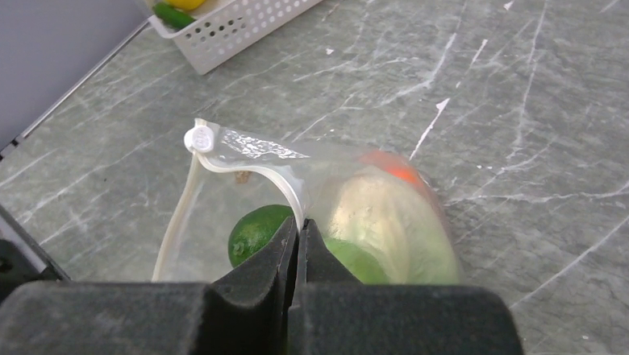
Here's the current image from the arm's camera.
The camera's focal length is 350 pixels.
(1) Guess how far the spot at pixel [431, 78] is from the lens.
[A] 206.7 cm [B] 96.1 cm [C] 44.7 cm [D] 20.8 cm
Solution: C
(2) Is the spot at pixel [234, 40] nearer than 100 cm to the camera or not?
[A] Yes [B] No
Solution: A
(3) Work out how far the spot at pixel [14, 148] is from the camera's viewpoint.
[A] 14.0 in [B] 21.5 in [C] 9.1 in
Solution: B
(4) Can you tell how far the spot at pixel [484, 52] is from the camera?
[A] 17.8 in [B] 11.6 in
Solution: A
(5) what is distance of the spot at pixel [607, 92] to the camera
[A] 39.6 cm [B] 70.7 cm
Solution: A
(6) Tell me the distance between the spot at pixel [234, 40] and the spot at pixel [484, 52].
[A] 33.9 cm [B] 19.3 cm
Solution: A
